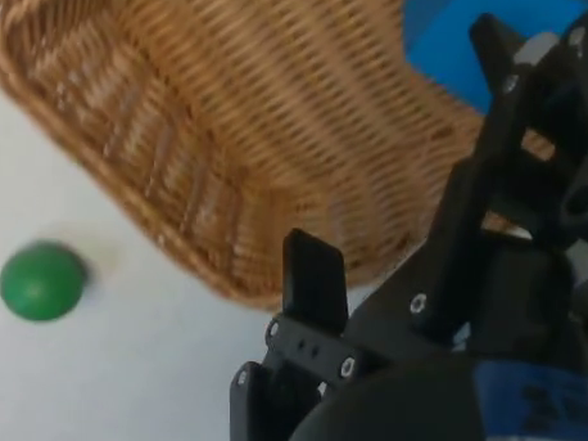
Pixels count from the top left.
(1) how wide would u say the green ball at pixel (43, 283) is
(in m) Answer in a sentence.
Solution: The real width of the green ball at pixel (43, 283) is roughly 0.044 m.
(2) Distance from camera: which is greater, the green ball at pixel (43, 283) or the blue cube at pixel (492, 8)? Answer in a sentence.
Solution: Between the green ball at pixel (43, 283) and the blue cube at pixel (492, 8), the greater distance from the camera belongs to the green ball.
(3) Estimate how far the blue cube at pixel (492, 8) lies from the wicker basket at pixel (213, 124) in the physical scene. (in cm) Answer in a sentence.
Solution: The blue cube at pixel (492, 8) lies at a distance from the wicker basket at pixel (213, 124) of about 15.1 cm.
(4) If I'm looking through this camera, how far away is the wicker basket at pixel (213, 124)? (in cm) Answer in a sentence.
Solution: The wicker basket at pixel (213, 124) is at a depth of 36.3 cm.
